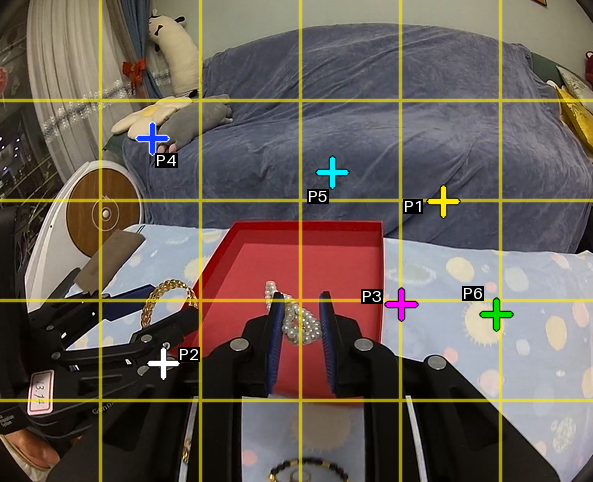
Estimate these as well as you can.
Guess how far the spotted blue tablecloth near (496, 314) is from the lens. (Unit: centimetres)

22.2

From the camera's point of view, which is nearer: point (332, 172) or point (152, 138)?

point (332, 172)

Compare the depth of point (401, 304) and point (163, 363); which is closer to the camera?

point (163, 363)

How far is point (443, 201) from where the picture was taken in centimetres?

65.0

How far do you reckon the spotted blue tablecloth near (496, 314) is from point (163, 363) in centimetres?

34.7

